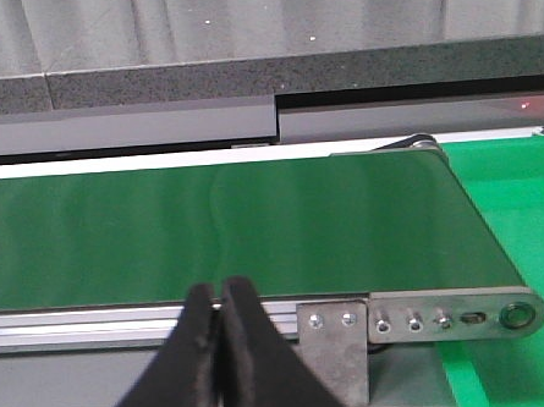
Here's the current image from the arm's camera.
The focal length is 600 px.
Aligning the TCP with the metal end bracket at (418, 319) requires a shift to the right.
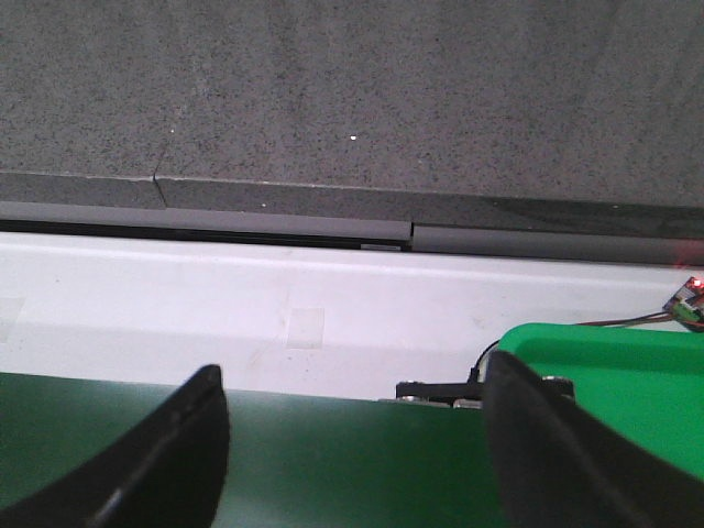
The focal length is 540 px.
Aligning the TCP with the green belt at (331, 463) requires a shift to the left.
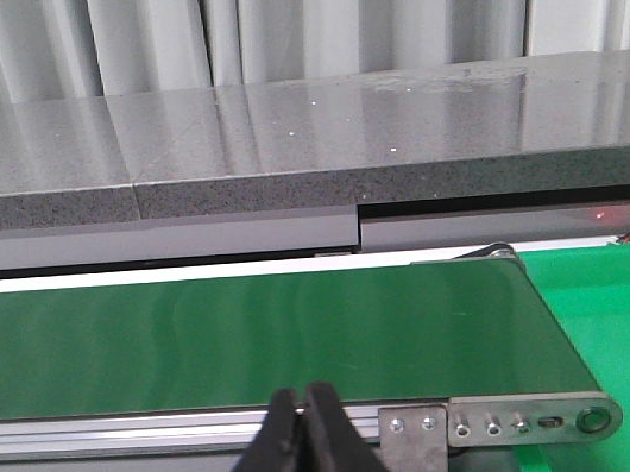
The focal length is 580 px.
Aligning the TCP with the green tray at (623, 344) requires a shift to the right.
